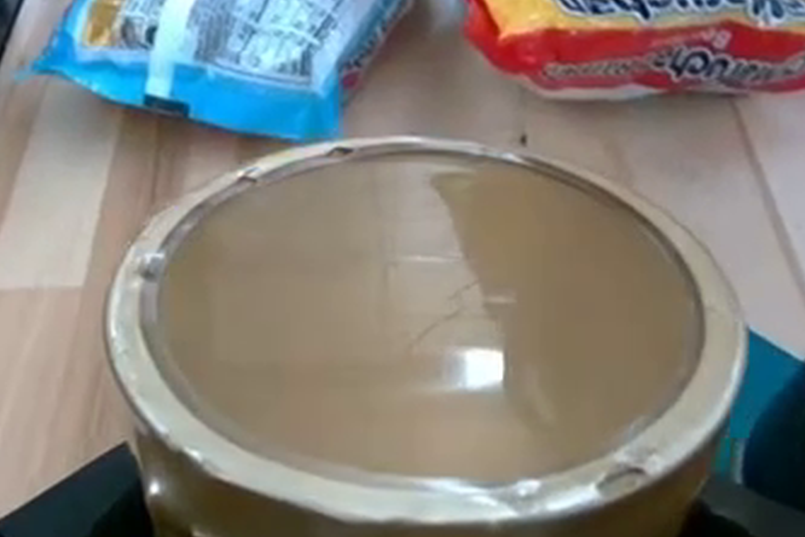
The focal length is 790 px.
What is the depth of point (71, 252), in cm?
25.4
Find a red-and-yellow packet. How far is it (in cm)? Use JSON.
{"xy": [632, 3], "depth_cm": 23.6}
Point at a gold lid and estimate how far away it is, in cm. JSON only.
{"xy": [429, 330], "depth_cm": 8.6}
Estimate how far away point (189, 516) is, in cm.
7.2
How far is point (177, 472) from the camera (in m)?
0.070
